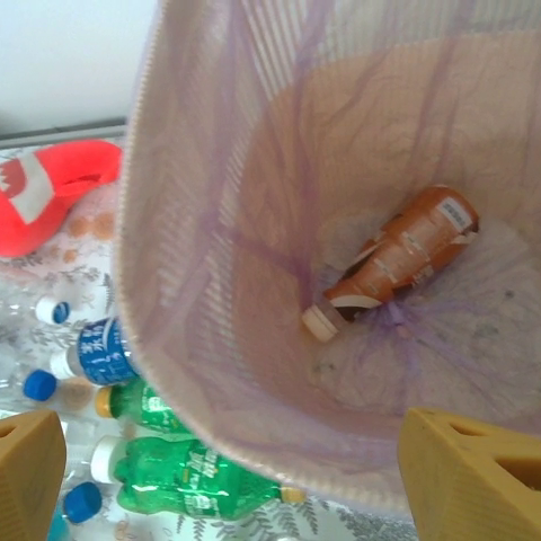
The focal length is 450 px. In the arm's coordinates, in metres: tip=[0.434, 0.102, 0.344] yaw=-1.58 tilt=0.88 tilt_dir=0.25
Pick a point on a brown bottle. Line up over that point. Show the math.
Brown bottle: pixel (397, 259)
Spot straight below the gripper: (268, 435)
Gap right in the picture: about 0.060 m
Gap up in the picture: about 0.140 m
Picture right, in the arm's axes = (cos(yaw), sin(yaw)) = (cos(-1.58), sin(-1.58)) = (-0.009, -1.000)
Picture up, in the arm's axes = (-sin(yaw), cos(yaw)) = (1.000, -0.009)
Move = gap right * picture right + gap up * picture up = 0.060 * (-0.009, -1.000) + 0.140 * (1.000, -0.009) = (0.139, -0.061) m
New position = tip + move = (0.434, 0.102) + (0.139, -0.061) = (0.573, 0.041) m
Distance to move = sqrt(0.139^2 + (-0.061)^2) = 0.152 m
Lined up already (within 0.02 m)? 0.152 >= 0.02, so no
